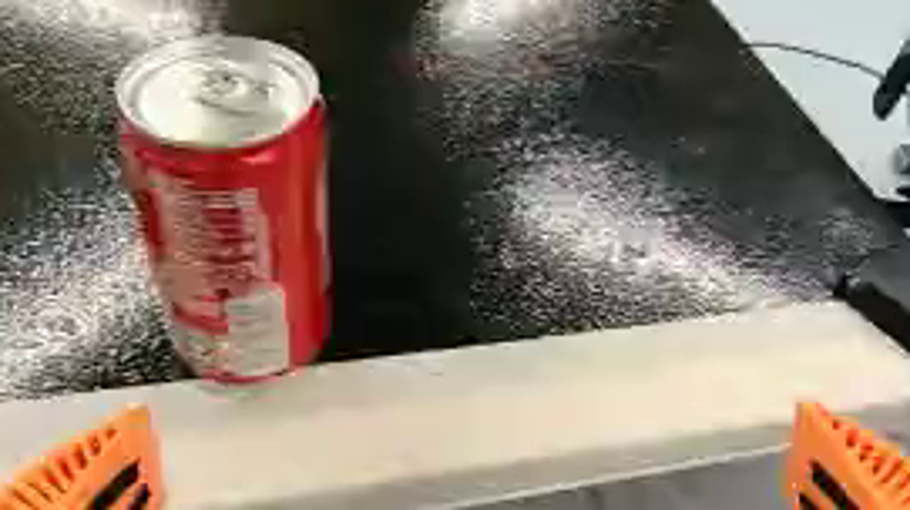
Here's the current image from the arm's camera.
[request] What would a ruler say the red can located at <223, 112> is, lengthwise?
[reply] 0.107 m end to end.
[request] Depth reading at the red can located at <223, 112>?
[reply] Roughly 0.213 m from the viewpoint.
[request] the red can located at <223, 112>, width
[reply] About 0.050 m across.
